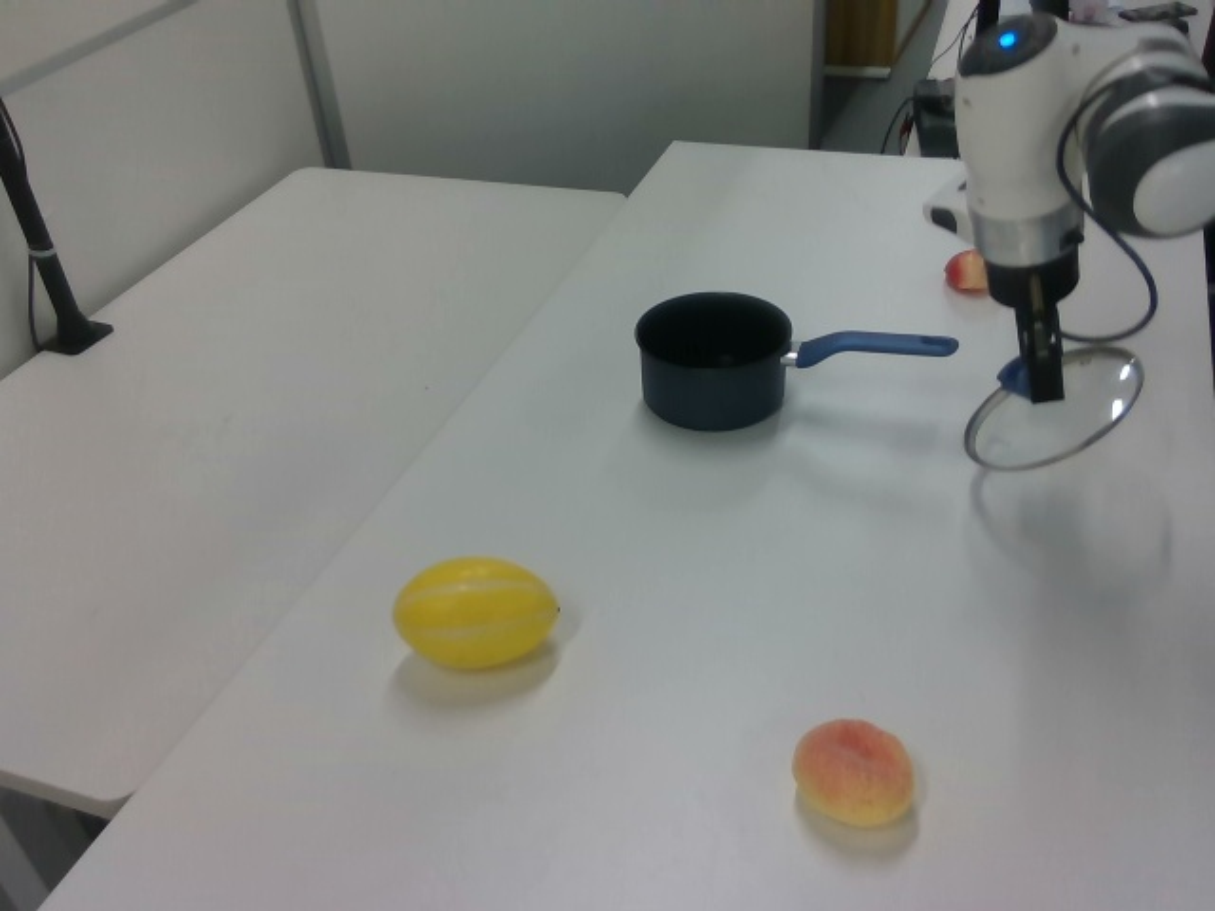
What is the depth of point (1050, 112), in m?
0.839
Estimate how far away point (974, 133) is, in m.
0.864
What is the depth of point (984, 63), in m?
0.837
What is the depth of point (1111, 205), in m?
0.805
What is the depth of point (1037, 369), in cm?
98.9
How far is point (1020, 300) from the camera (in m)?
0.973
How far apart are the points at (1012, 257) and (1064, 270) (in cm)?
5.3
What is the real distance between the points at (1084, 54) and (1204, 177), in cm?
13.1
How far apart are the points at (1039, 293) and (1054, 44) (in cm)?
21.7
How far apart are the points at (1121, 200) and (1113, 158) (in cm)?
2.9
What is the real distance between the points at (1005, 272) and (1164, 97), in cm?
20.2
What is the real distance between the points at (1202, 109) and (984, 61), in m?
0.151
